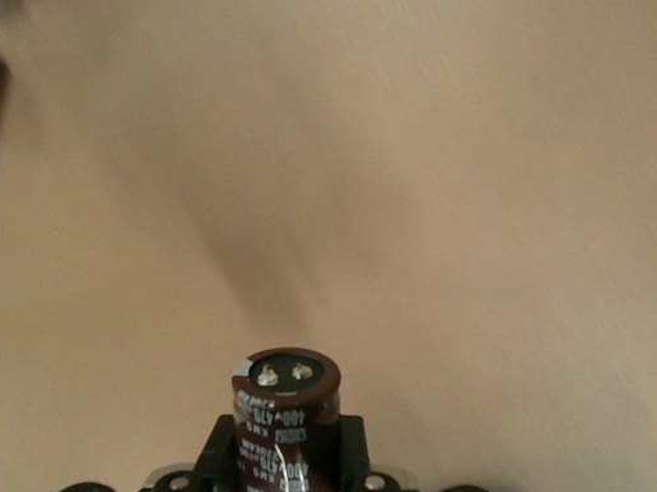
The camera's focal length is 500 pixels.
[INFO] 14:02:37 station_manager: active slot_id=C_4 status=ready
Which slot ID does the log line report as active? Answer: C_4
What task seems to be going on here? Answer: A gripper seems to be holding a component, either to pick it up or to place it somewhere.
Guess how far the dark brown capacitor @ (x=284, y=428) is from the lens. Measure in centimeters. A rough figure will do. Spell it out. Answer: twelve centimetres
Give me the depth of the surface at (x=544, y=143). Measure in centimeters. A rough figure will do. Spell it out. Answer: twenty-one centimetres
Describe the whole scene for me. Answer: A brown cylinder with pale printing and two metal terminals on its dark top sits between black gripper parts. Behind it is a plain tan surface with soft, blurry shadows. A dark shape just enters the view at the left edge.
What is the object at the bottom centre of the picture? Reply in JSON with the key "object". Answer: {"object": "capacitor"}
